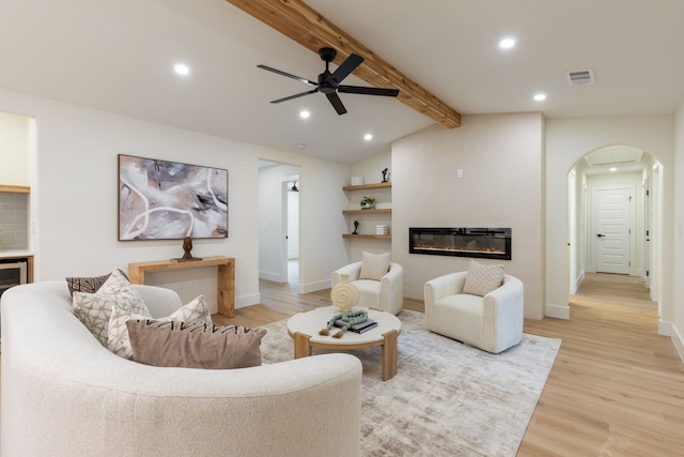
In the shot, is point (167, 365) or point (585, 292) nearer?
point (167, 365)

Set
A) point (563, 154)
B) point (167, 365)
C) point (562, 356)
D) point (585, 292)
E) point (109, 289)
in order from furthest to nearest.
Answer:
point (585, 292) > point (563, 154) > point (562, 356) > point (109, 289) > point (167, 365)

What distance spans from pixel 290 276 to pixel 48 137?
5.24 meters

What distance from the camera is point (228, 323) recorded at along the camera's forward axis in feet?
13.6

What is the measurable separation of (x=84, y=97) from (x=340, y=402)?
394cm

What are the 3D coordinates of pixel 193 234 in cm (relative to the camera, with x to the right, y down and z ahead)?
(-196, 8, 440)

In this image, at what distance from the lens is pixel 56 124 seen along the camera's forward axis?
3.32m

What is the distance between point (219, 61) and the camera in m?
3.05

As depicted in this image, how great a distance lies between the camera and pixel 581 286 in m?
6.54

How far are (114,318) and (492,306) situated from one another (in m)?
2.92

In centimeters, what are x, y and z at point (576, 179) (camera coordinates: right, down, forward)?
(443, -93, 628)

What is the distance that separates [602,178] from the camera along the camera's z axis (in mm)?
8109

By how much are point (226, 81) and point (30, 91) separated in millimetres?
1773

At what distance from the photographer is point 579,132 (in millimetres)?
4340

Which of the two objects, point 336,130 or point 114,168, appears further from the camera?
point 336,130

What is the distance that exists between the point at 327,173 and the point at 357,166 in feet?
2.43

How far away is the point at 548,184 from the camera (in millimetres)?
4504

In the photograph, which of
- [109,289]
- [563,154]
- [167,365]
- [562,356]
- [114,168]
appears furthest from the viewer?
[563,154]

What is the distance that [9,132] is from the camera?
375 centimetres

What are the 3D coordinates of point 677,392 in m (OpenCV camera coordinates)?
(2.54, 1.24, 2.52)

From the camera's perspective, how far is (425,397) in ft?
7.94

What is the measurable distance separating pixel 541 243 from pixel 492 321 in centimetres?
184

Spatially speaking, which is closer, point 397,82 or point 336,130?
point 397,82
